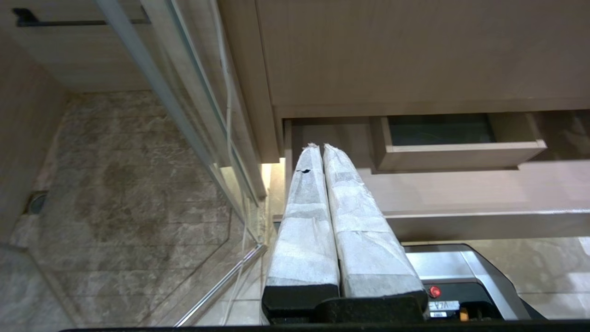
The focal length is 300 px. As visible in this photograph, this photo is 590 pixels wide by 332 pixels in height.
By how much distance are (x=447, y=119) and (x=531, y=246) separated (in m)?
0.56

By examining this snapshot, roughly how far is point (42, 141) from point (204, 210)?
69.7 centimetres

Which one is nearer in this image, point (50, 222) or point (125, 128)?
point (50, 222)

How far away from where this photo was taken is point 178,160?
3.658 ft

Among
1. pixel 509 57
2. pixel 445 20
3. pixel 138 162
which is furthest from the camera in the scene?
pixel 138 162

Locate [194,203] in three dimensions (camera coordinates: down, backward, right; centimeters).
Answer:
(11.7, -104.7, -35.0)

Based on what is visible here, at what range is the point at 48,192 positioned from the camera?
41.95 inches

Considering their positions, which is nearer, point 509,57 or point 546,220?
point 509,57

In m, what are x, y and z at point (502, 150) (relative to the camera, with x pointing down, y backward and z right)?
(-0.056, -0.792, 0.568)

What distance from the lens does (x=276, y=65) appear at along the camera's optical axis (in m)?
0.57

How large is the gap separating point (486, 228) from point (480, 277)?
135mm

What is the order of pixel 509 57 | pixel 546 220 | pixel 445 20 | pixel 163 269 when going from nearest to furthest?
pixel 445 20 → pixel 509 57 → pixel 546 220 → pixel 163 269

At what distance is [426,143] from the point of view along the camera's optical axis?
2.999 ft

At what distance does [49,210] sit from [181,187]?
0.47m

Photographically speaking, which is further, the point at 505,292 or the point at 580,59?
the point at 505,292

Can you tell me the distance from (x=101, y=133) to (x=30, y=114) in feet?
0.74

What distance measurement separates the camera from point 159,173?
1.09 meters

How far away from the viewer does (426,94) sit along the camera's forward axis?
0.67 m

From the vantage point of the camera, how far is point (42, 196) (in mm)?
1060

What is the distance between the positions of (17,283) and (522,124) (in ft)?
5.19

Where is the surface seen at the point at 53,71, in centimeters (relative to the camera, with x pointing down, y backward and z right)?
(-38.5, -113.4, -92.8)

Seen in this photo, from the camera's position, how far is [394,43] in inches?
20.79

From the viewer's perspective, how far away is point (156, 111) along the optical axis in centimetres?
119.3
